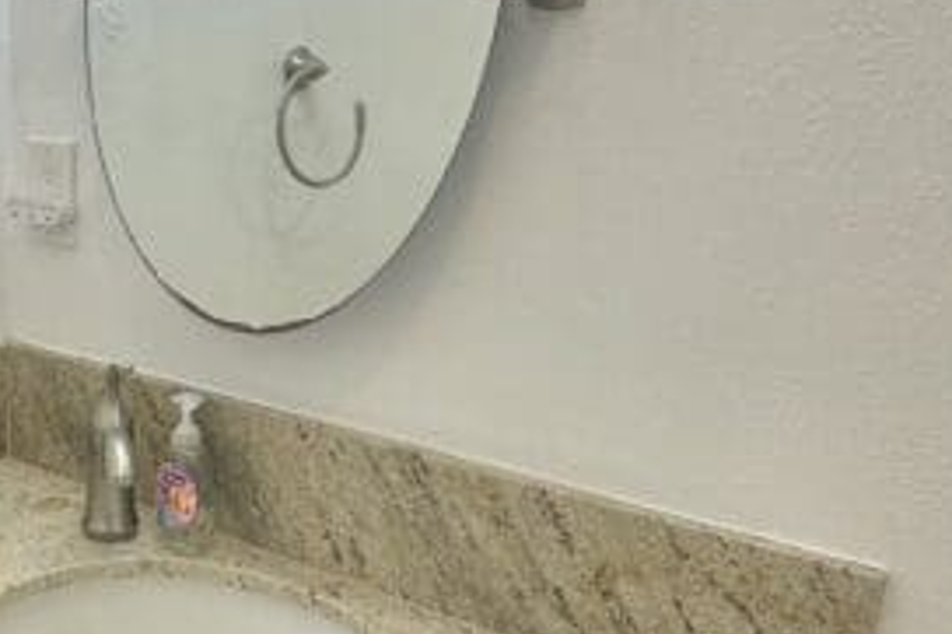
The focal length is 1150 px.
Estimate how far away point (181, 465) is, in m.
1.155
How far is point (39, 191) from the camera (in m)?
1.304
